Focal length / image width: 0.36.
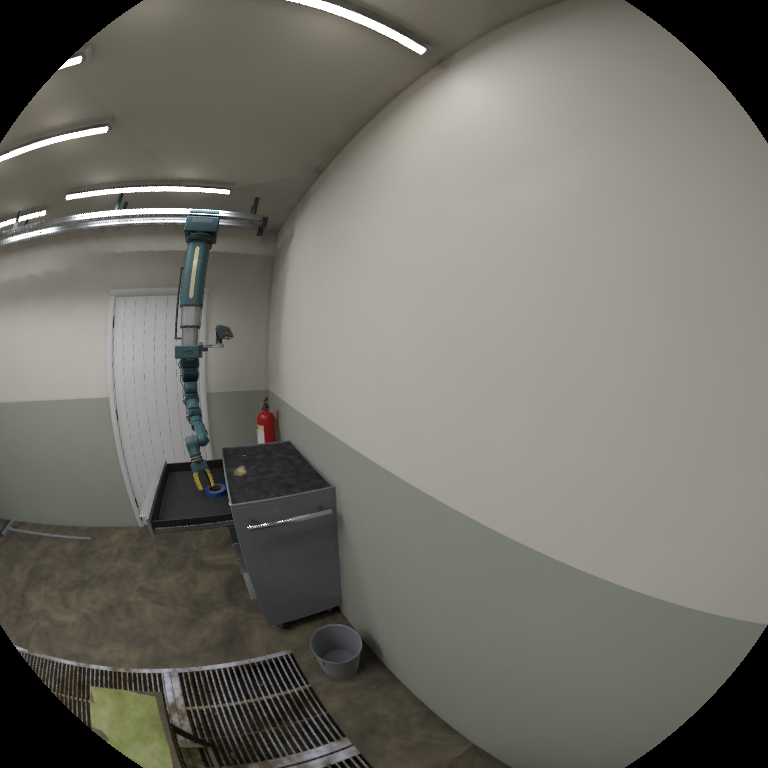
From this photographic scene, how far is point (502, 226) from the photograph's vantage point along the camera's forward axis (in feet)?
1.445

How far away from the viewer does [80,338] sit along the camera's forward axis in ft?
3.817

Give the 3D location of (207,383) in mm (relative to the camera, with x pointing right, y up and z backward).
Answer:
(-1433, 4, -1900)

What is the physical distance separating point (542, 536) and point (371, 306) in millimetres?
763

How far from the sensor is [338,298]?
1.026 m

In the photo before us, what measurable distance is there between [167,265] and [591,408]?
2576 mm

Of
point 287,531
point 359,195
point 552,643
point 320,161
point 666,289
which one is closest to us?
point 666,289

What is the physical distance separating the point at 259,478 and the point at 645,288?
4.662 ft

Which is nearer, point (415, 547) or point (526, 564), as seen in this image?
point (526, 564)

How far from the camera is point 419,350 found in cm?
66.4

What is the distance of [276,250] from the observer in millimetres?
2042

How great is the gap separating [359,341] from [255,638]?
1.692 meters

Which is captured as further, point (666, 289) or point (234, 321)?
point (234, 321)

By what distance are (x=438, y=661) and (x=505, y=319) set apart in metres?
1.097

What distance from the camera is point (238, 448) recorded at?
145.3 centimetres

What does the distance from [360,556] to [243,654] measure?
3.243ft

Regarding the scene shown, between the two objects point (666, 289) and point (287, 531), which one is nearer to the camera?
point (666, 289)

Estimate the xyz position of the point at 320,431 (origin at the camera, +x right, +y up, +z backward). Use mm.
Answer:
(-294, -220, -1227)

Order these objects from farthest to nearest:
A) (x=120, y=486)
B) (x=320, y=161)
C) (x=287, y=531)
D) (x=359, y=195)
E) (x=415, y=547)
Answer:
(x=120, y=486) → (x=320, y=161) → (x=287, y=531) → (x=359, y=195) → (x=415, y=547)

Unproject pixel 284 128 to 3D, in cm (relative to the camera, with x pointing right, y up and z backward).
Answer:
(-45.6, 117.0, -79.9)

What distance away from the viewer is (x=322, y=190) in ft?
3.938

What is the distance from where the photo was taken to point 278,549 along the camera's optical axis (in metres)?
0.980

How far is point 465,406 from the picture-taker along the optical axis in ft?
1.815
